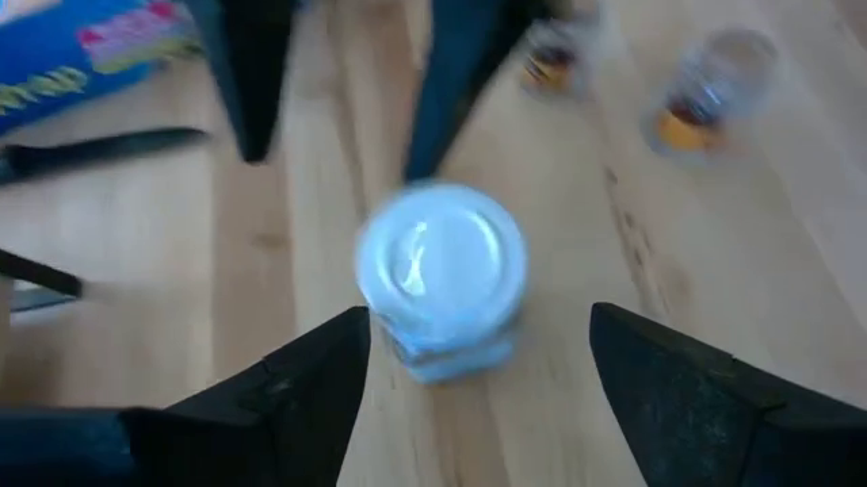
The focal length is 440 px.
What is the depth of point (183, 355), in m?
0.218
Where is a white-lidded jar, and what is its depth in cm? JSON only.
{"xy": [440, 250], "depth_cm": 11.5}
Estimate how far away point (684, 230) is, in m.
0.229
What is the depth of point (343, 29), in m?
0.295
